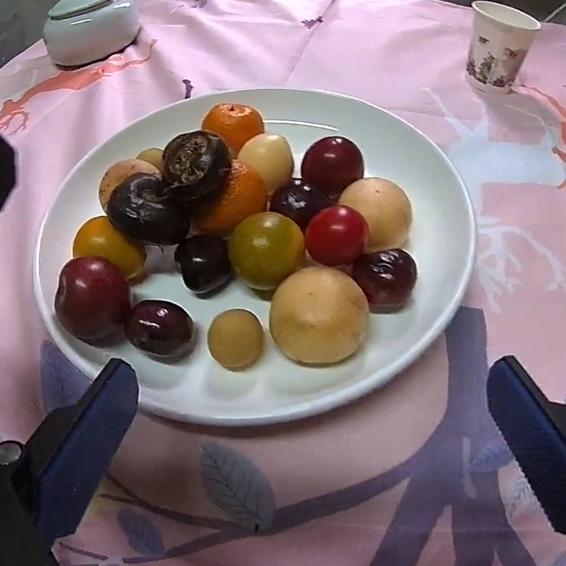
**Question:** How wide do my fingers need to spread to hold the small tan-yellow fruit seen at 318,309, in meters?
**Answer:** 0.044 m

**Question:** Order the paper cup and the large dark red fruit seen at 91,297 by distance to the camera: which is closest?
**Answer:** the large dark red fruit

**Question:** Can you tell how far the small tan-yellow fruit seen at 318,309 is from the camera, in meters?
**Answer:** 0.180 m

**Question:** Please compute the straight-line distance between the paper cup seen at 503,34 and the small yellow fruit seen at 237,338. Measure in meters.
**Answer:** 0.351 m

